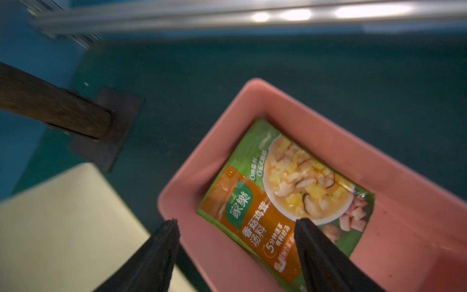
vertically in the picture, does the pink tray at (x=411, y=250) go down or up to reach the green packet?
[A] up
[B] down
[A]
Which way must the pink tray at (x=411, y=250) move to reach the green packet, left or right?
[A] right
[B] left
[B]
